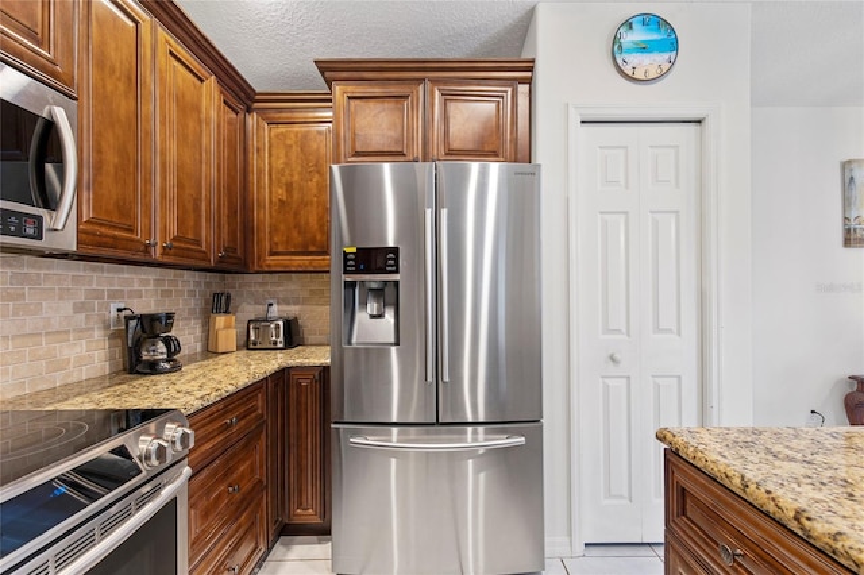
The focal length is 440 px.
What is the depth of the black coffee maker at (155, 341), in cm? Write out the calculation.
Edge pixels: (151, 313), (151, 374)
True span ≈ 25.8 cm
Span in the image = 374 - 313 = 61 px
Distance from the camera = focal length × true span / span in the image = 440 × 25.8 / 61 = 186.1 cm
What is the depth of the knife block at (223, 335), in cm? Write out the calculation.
Edge pixels: (221, 313), (221, 353)
True span ≈ 23.7 cm
Span in the image = 353 - 313 = 40 px
Distance from the camera = focal length × true span / span in the image = 440 × 23.7 / 40 = 260.7 cm
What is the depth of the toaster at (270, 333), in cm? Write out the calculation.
Edge pixels: (246, 335), (300, 333)
True span ≈ 34.0 cm
Span in the image = √((300 - 246)² + (335 - 333)²) = 54 px
Distance from the camera = focal length × true span / span in the image = 440 × 34.0 / 54 = 277.0 cm
